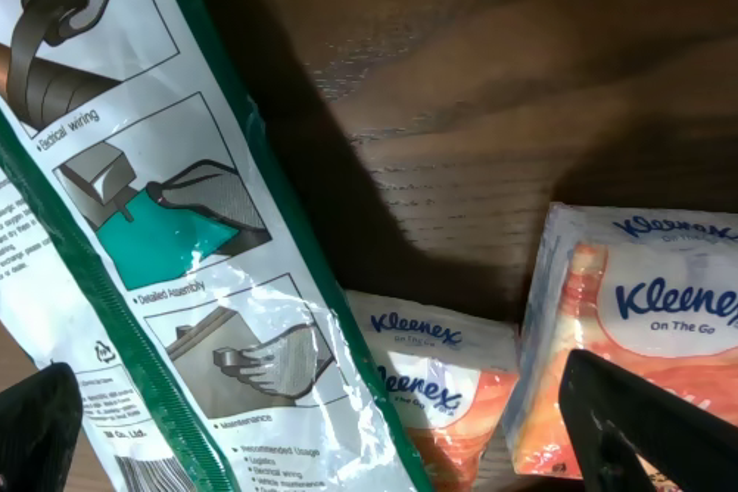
Relative to my fingertips, how far to the side is the packet at x=442, y=351? (Unit: centimetres) Round it. Use a full sentence. The off-center distance of the packet at x=442, y=351 from the gripper centerline is 4 centimetres to the right.
Let me know the depth of the packet at x=442, y=351. (Unit: centimetres) Round it. Tell me briefly. The depth of the packet at x=442, y=351 is 13 centimetres.
